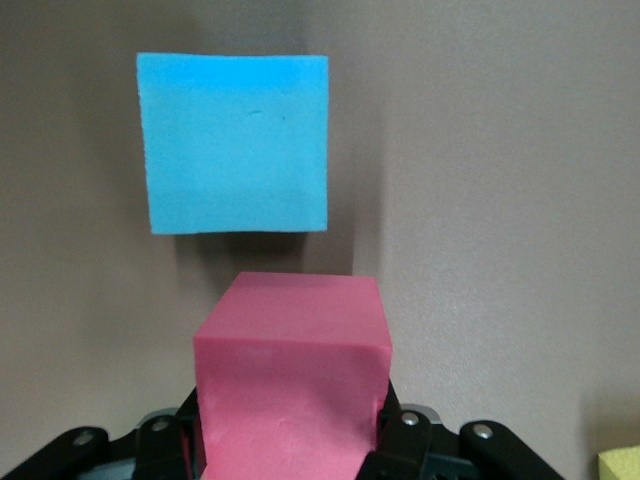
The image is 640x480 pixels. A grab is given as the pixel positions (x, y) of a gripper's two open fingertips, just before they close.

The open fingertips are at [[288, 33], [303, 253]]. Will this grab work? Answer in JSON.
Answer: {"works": true}

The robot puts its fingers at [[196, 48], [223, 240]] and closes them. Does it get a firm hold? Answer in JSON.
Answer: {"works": true}

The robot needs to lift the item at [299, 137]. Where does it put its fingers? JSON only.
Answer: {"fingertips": [[223, 44], [244, 243]]}

